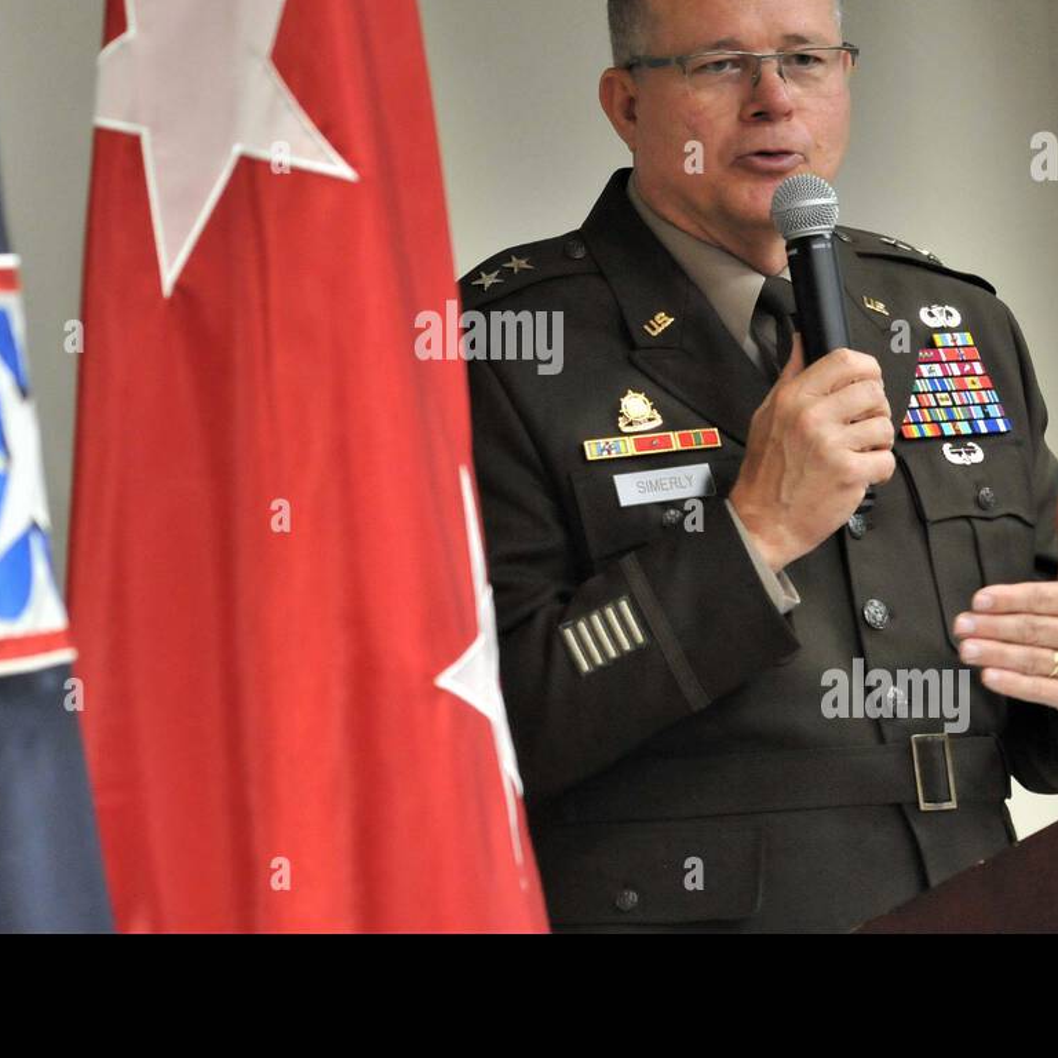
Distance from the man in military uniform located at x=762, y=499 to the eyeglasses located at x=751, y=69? It comes to 37.0 centimetres.
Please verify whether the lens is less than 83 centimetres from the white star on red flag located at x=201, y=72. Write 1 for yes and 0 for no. 0
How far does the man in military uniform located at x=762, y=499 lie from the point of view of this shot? Looks like 186.1 centimetres.
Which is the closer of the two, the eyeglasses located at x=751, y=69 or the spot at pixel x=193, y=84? I'd say the spot at pixel x=193, y=84.
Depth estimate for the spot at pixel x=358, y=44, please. Maybe 166.9 centimetres.
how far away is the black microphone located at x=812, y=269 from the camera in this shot About 186.0 centimetres from the camera.
